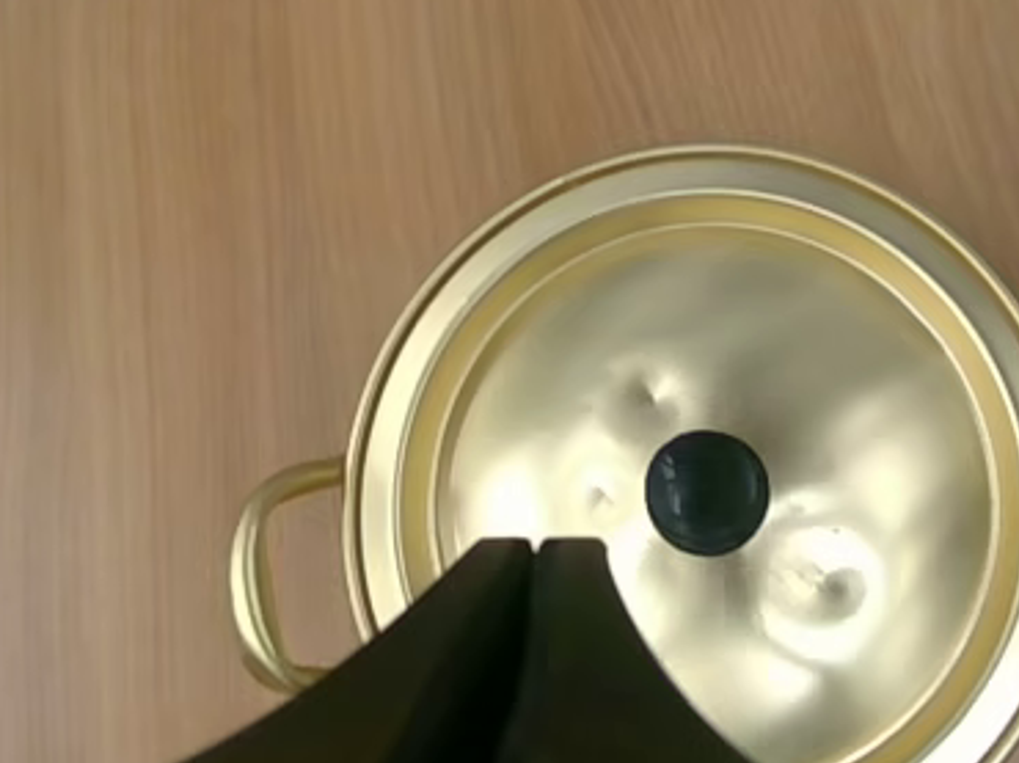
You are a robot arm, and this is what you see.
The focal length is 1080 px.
Edge to edge, the black knob spans 0.03 meters.
